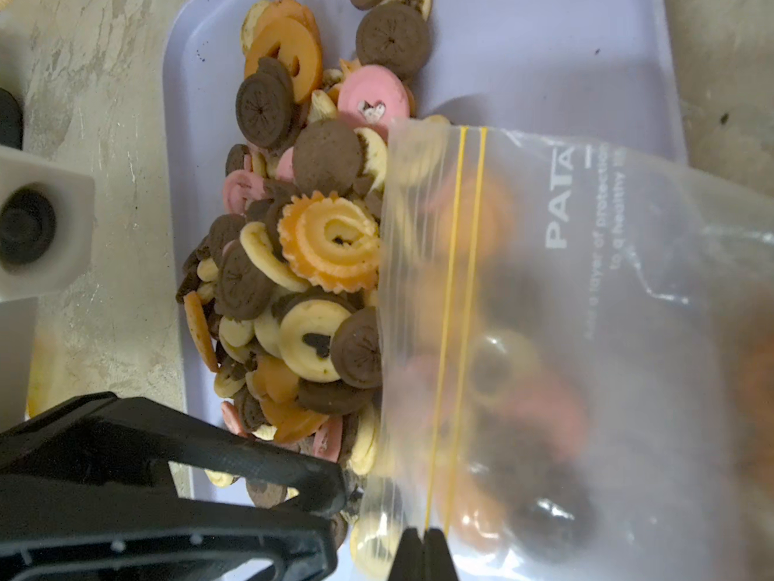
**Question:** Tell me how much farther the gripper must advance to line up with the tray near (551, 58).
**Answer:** Roughly 107 mm.

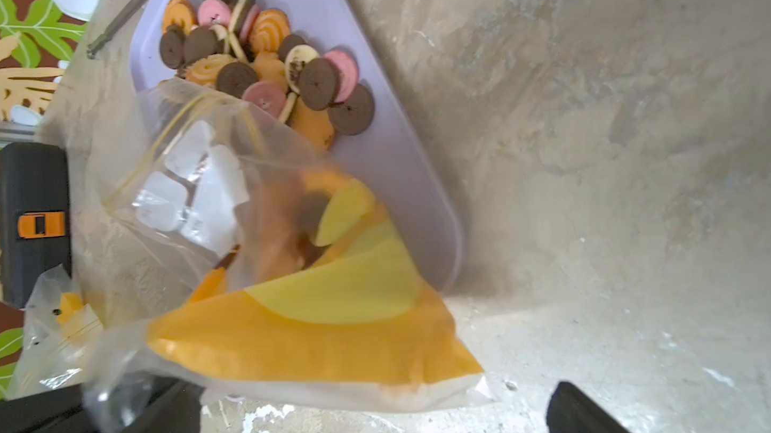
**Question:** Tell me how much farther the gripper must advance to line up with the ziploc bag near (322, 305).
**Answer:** Roughly 42 mm.

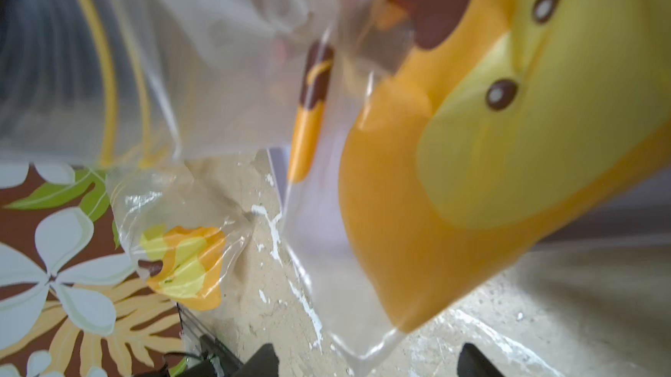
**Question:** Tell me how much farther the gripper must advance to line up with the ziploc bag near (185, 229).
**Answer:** Roughly 180 mm.

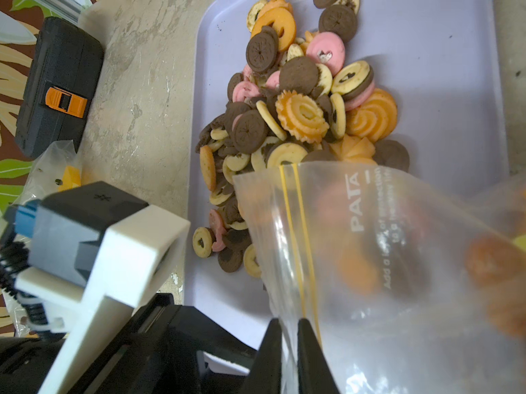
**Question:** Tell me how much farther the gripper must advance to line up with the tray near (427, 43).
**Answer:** Roughly 129 mm.

